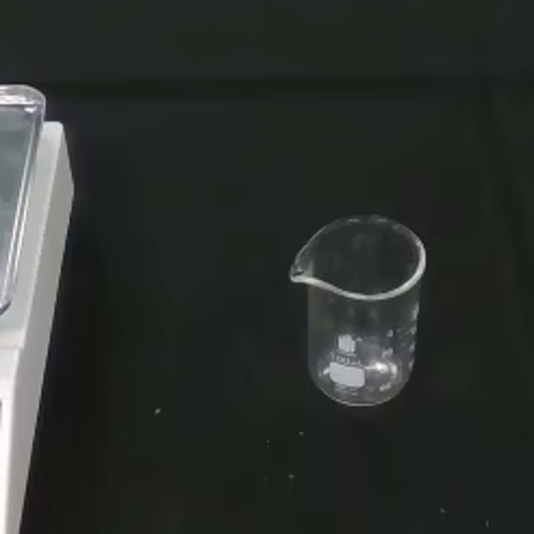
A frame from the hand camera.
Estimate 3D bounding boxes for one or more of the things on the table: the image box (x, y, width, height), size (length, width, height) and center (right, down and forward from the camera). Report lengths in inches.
1. glass beaker: [289, 217, 136, 189], [2.2, 2.0, 2.9], [1.6, 0.9, 24.3] in

